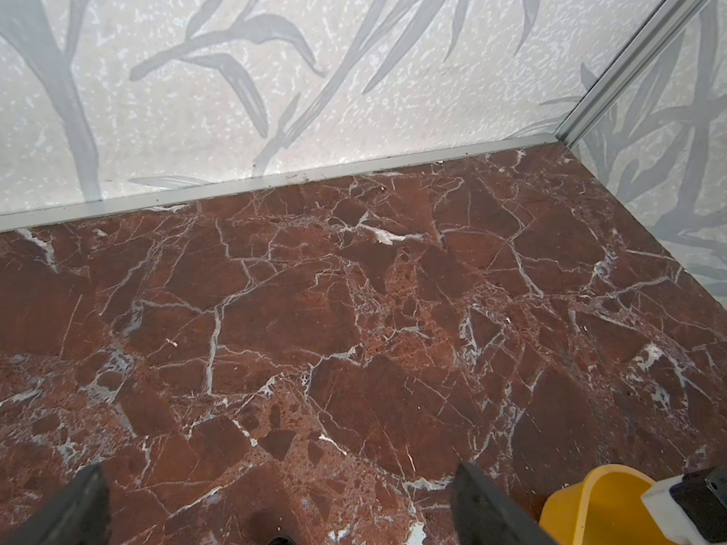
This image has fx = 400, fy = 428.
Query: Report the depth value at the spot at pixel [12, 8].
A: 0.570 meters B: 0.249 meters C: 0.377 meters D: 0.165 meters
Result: B
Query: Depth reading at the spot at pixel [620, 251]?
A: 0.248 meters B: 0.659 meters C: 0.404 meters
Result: B
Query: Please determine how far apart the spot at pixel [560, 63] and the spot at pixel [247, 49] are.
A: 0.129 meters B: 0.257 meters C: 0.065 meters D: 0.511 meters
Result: D
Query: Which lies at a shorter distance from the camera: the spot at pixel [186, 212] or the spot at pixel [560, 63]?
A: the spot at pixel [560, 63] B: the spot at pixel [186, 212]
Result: B
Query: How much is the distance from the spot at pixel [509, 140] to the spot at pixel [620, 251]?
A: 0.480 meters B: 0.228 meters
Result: B
